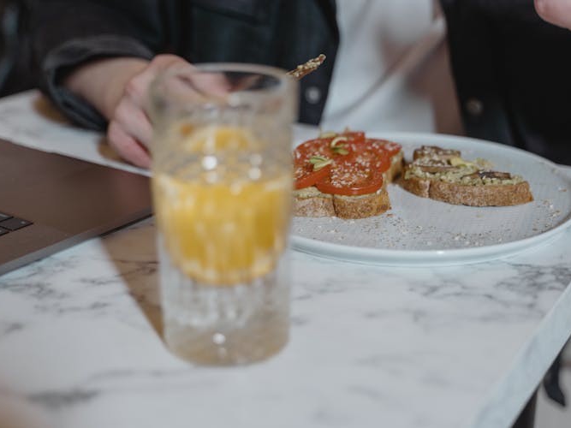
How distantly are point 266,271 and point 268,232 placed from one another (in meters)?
0.03

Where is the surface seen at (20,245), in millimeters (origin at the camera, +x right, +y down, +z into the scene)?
(-270, 32, 812)

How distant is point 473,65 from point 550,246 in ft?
2.46

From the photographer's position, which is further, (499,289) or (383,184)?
(383,184)

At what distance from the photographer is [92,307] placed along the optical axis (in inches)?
28.7

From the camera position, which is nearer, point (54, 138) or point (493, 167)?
point (493, 167)

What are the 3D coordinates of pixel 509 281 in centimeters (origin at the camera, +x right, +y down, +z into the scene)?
(22, 7, 77)

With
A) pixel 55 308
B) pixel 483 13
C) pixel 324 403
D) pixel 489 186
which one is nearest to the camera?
pixel 324 403

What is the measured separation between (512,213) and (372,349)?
0.32m

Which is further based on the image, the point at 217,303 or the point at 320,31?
the point at 320,31

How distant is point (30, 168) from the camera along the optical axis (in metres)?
1.06

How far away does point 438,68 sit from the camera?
5.48ft

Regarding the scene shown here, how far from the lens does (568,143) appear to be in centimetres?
151

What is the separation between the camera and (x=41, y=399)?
0.59 meters

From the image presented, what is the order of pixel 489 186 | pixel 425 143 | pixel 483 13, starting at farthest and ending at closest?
pixel 483 13 > pixel 425 143 > pixel 489 186

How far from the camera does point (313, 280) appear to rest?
0.78m

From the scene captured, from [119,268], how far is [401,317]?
0.30m

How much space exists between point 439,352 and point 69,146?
763 millimetres

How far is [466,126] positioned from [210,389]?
3.60 ft

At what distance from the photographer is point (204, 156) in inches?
22.2

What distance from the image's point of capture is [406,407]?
0.58m

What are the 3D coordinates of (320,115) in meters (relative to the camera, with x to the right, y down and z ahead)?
(0.07, -0.20, 1.61)

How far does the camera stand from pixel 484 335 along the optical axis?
67 cm
